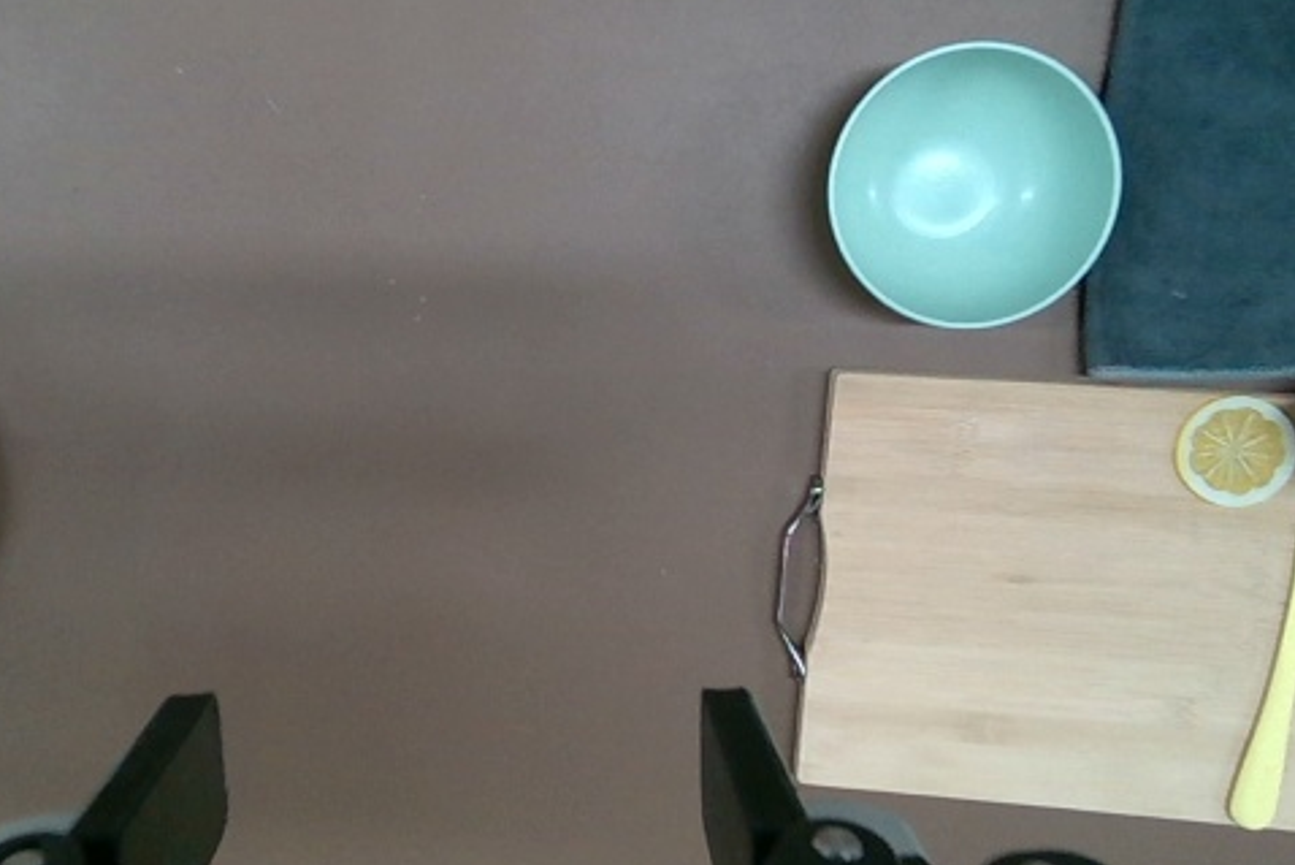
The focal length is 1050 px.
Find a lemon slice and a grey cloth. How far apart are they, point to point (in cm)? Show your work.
Lemon slice: at (1239, 440), depth ~ 53.1 cm
Grey cloth: at (1239, 88), depth ~ 51.5 cm
Gap in the image plane ~ 17.7 cm
Depth gap = 53.1 - 51.5 = 1.6 cm
Total distance = sqrt(gap in the image plane**2 + depth gap**2) = sqrt(17.7**2 + 1.6**2) = 17.8 cm
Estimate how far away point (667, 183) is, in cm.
55.4
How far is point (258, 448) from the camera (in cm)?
59.9
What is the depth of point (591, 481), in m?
0.582
